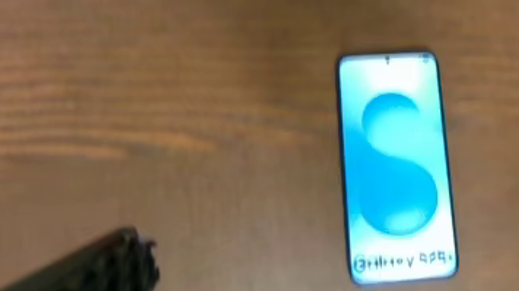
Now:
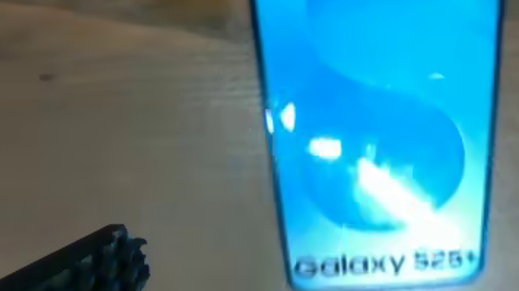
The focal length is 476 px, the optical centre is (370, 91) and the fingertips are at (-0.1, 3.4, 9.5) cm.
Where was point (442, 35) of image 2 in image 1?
[420, 134]
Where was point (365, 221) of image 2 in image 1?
[391, 232]
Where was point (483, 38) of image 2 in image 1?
[438, 136]
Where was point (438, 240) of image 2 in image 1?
[430, 246]
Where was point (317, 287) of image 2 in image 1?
[366, 277]
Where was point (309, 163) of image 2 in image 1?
[364, 197]
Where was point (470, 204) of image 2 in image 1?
[445, 223]
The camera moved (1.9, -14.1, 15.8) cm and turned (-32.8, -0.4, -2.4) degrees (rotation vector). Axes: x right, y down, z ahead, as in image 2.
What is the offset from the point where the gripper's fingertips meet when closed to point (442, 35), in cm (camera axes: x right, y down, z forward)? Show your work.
In image 1: (420, 134)
Lens distortion: small
With the camera's turn undone = (420, 134) rotated by (32.8, 0.4, 2.4) degrees = (434, -156)
Parallax in y = -156 − 35 = -191 px
Pixels from centre = -156 − 91 = -247 px
Depth = (focal length × move down − pixels from centre × move ahead) / parallax = (476 × (-14.1) − (-247) × 15.8) / (-191) = (-6711.6 − (-3902.6)) / (-191) = -2809 / (-191) = 14.7 cm
Right of the camera = (x − centre x) × depth / focal length = (442 − 370) × 14.7 / 476 = 2.2 cm
Down from the camera = (y − centre y) × depth / focal length = (35 − 91) × 14.7 / 476 = -1.7 cm
From the fingertips = (right, down, depth) − fingertips = (2.2, -1.7, 14.7) − (-0.1, 3.4, 9.5) = (2.3, -5.1, 5.2) cm
Would the fingertips close on that exact spot? no
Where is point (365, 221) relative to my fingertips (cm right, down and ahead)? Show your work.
In image 1: (391, 232)
Lens distortion: small
With the camera's turn undone = (391, 232) rotated by (32.8, 0.4, 2.4) degrees = (394, -47)
Parallax in y = -47 − 221 = -268 px
Pixels from centre = -47 − 91 = -138 px
Depth = (focal length × move down − pixels from centre × move ahead) / parallax = (476 × (-14.1) − (-138) × 15.8) / (-268) = (-6711.6 − (-2180.4)) / (-268) = -4531.2 / (-268) = 16.9 cm
Right of the camera = (x − centre x) × depth / focal length = (365 − 370) × 16.9 / 476 = -0.2 cm
Down from the camera = (y − centre y) × depth / focal length = (221 − 91) × 16.9 / 476 = 4.6 cm
From the fingertips = (right, down, depth) − fingertips = (-0.2, 4.6, 16.9) − (-0.1, 3.4, 9.5) = (-0.1, 1.2, 7.4) cm
Would the fingertips close on that exact spot? no
